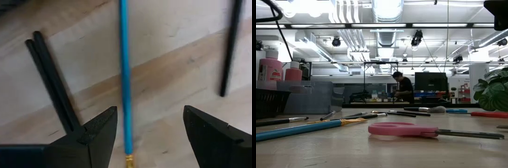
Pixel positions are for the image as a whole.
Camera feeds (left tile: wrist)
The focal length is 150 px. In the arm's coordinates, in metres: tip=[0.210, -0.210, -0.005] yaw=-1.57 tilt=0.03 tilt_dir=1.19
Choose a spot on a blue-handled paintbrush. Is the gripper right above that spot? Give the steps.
Blue-handled paintbrush: pixel (124, 79)
Going straight down, the gripper lands at: (150, 105)
Offset right in the picture ≈ -0.019 m
Offset up in the picture ≈ 0.021 m
Picture right, in the arm's axes = (cos(yaw), sin(yaw)) = (cos(-1.57), sin(-1.57)) = (0.001, -1.000)
Picture up, in the arm's axes = (-sin(yaw), cos(yaw)) = (1.000, 0.001)
Move = offset right * picture right + offset up * picture up = -0.019 * (0.001, -1.000) + 0.021 * (1.000, 0.001) = (0.021, 0.019) m
Goal = tip + move = (0.210, -0.210) + (0.021, 0.019) = (0.231, -0.191) m
Distance to move = sqrt(0.021^2 + 0.019^2) = 0.028 m
Lined up (within 0.02 m)? 0.028 >= 0.02, so no
